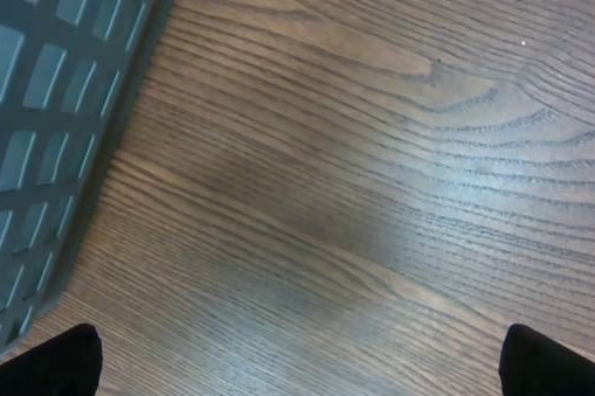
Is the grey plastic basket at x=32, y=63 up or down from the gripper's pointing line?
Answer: Up.
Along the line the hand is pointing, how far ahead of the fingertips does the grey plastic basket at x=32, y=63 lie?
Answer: Roughly 3.2 in.
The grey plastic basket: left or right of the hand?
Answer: Left.
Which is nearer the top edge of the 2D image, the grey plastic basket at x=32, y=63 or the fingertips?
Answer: The grey plastic basket at x=32, y=63.
